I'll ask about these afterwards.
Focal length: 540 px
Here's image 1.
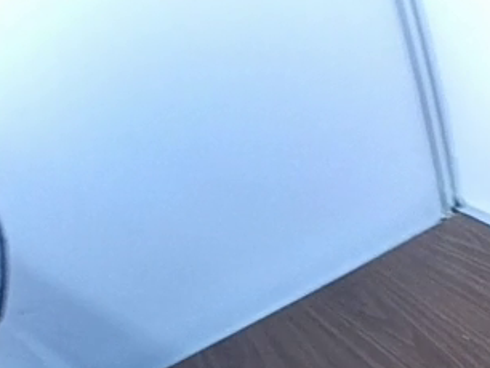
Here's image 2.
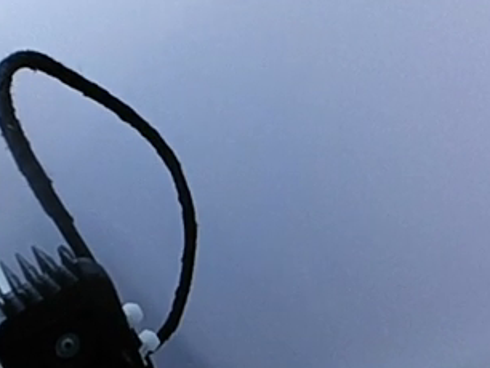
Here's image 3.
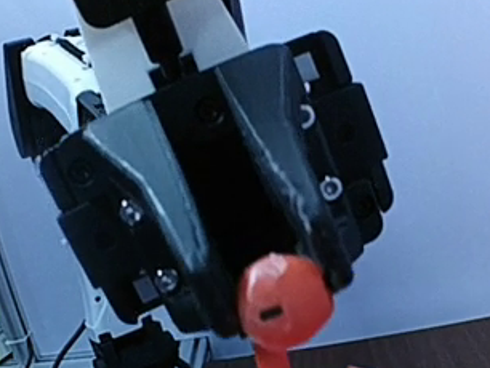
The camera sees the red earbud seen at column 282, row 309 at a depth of 86 mm.
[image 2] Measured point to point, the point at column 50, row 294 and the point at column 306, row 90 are 540 mm apart.
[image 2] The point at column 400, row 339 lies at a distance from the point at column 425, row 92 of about 329 mm.
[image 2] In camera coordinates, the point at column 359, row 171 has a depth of 654 mm.
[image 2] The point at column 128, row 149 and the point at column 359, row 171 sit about 275 mm from each other.
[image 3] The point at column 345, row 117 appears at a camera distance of 169 mm.
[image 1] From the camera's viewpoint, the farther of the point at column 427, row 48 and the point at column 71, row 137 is the point at column 427, row 48.
